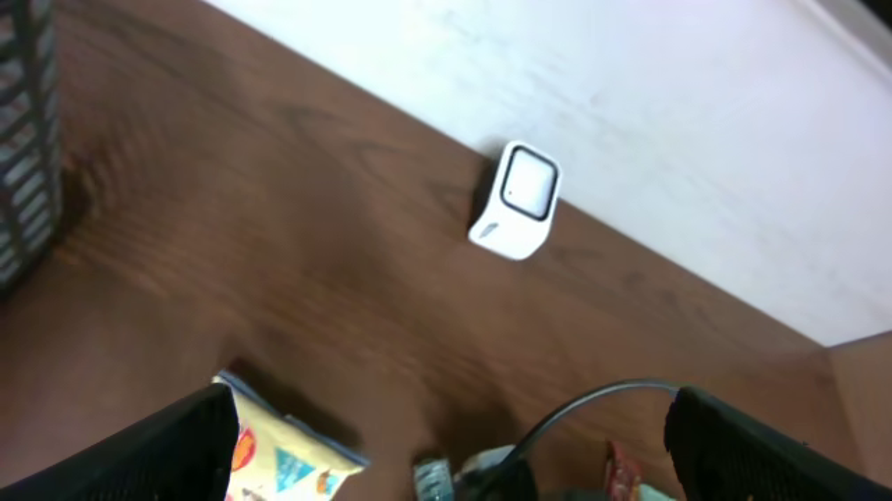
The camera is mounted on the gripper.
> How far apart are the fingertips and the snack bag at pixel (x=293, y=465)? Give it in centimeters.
28.0 cm from the fingertips.
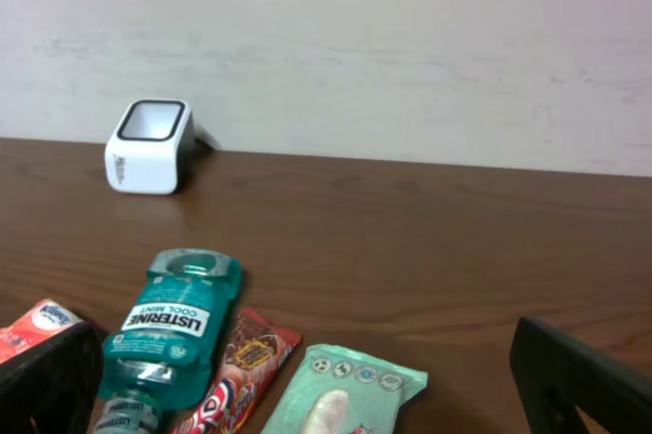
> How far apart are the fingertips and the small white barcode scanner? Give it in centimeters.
43.6 cm from the fingertips.
